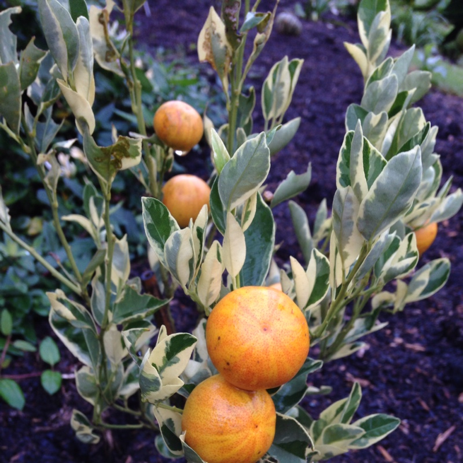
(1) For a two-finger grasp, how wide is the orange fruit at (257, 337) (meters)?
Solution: 0.062 meters.
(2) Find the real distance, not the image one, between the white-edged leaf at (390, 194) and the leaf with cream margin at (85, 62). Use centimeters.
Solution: 21.5 centimeters.
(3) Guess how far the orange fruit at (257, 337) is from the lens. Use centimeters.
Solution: 42.0 centimeters.
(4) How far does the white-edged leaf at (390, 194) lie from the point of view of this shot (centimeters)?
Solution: 38.7 centimeters.
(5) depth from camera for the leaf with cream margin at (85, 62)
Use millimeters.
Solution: 455 millimeters.
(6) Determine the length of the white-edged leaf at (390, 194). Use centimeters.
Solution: 5.8 centimeters.
